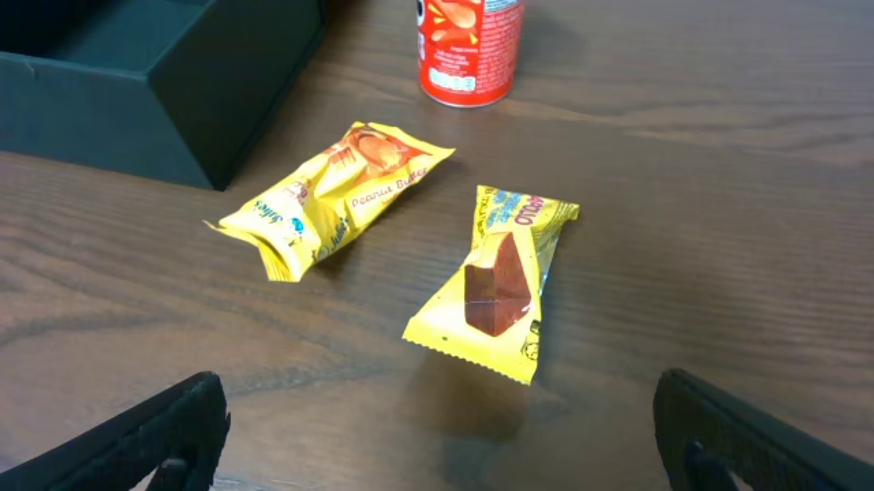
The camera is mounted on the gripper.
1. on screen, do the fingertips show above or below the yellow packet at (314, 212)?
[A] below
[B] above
[A] below
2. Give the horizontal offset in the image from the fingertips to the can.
right by 1.9 centimeters
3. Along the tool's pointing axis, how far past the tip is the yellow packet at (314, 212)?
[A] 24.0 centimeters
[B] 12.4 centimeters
[B] 12.4 centimeters
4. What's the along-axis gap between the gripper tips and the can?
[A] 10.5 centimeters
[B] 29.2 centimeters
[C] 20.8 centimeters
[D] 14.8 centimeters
[C] 20.8 centimeters
